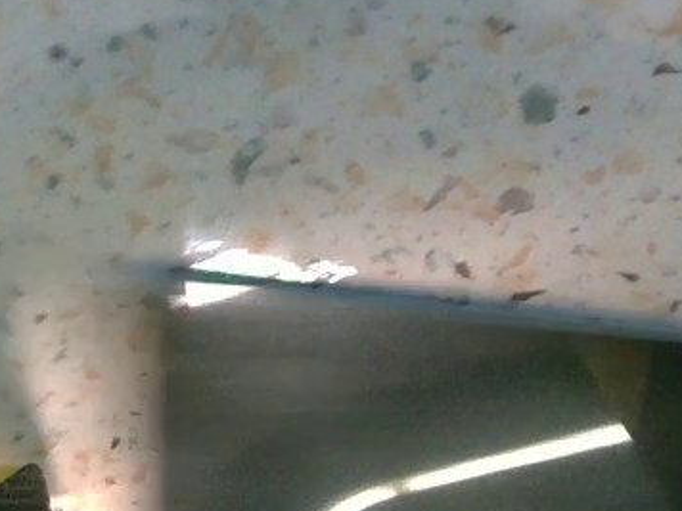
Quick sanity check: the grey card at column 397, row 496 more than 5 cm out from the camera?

Yes

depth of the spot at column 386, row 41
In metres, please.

Approximately 0.068 m.

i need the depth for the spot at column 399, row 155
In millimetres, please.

74 mm, roughly.

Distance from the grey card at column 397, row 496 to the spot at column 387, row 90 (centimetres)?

The distance is about 5.4 cm.

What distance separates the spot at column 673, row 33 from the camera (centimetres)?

I'd say 6.6 cm.

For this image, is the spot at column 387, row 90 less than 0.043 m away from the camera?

No

